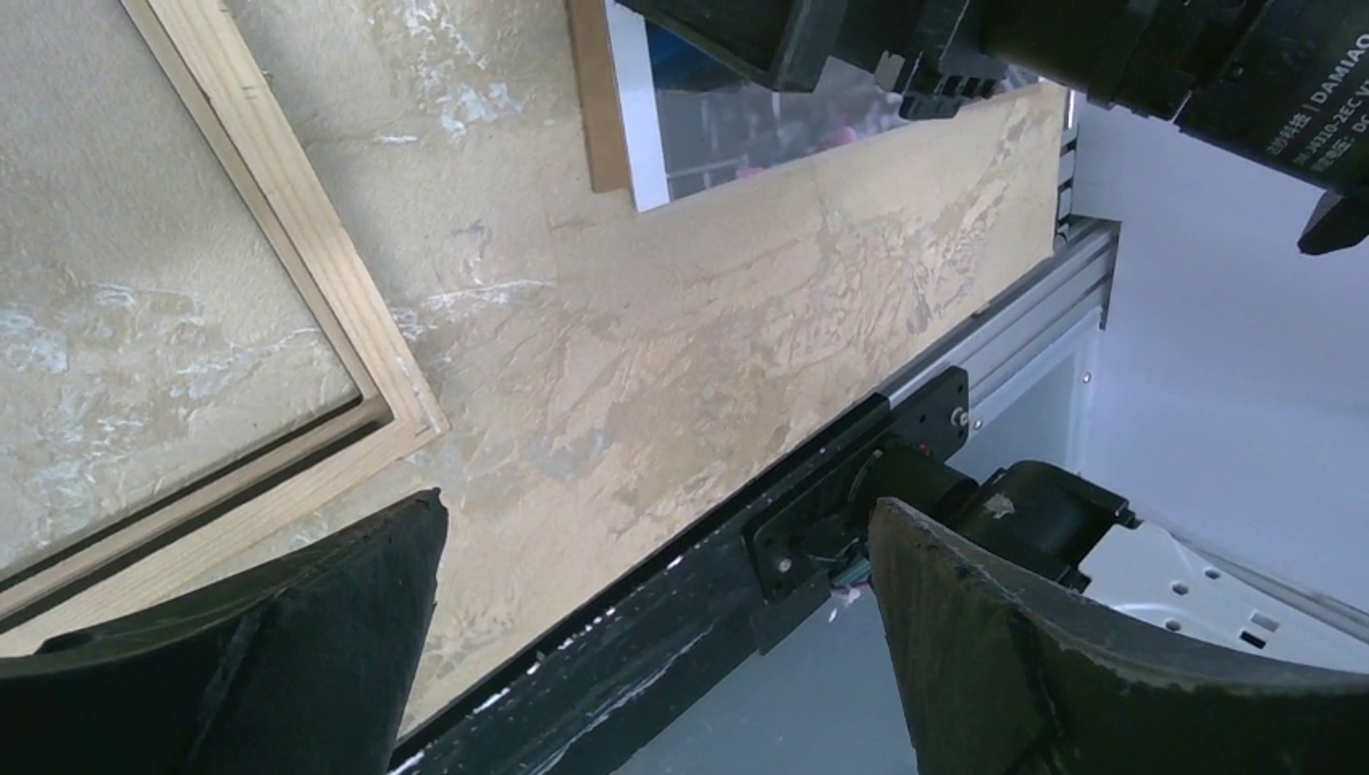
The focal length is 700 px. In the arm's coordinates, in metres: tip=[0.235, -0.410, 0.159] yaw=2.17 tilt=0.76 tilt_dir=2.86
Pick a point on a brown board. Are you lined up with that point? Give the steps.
Brown board: at (594, 96)
Spot straight below the gripper: (438, 339)
Offset right in the picture ≈ 0.066 m
Offset up in the picture ≈ 0.084 m
Picture right, in the arm's axes = (cos(yaw), sin(yaw)) = (cos(2.17), sin(2.17)) = (-0.564, 0.826)
Picture up, in the arm's axes = (-sin(yaw), cos(yaw)) = (-0.826, -0.564)
Move = offset right · picture right + offset up · picture up = 0.066 · (-0.564, 0.826) + 0.084 · (-0.826, -0.564) = (-0.107, 0.007) m
Goal = tip + move = (0.235, -0.410) + (-0.107, 0.007) = (0.128, -0.403) m
Length of the move = √((-0.107)² + 0.007²) = 0.107 m
Lined up (within 0.02 m)? 0.107 ≥ 0.02, so no
